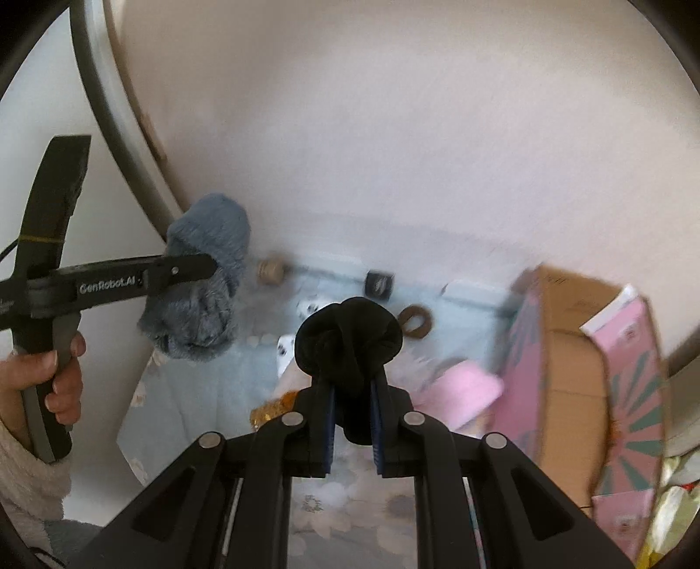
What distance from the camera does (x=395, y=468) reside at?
0.213 feet

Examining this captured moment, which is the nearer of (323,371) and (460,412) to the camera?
(323,371)

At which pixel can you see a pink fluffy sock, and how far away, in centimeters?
[460, 390], 21.3 centimeters

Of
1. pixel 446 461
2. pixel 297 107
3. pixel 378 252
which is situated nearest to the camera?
pixel 446 461

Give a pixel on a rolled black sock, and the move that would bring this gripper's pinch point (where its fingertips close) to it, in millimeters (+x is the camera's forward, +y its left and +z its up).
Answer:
[348,337], offset (-23, 2, 20)

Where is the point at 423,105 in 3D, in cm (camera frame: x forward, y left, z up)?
(16.2, -5.7, 14.6)

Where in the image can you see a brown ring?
[416,322]

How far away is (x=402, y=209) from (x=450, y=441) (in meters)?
0.23

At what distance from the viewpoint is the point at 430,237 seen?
263 mm

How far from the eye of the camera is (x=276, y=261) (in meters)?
0.38

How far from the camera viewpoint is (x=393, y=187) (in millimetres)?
236

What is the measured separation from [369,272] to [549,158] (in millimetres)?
237

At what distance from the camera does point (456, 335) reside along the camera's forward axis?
0.29 meters

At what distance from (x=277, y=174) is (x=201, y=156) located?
5.13 inches

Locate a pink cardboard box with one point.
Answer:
[565, 385]

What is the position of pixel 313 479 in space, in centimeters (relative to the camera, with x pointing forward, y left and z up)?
(21.4, 3.4, -17.6)

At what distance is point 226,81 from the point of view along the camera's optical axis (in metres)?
0.19

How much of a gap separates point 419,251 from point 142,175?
452 millimetres

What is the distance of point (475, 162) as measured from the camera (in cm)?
18.2

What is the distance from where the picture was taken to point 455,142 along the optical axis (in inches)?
6.93

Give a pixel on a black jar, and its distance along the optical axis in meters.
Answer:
(379, 285), 0.318 meters

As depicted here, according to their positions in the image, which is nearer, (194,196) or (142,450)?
(142,450)
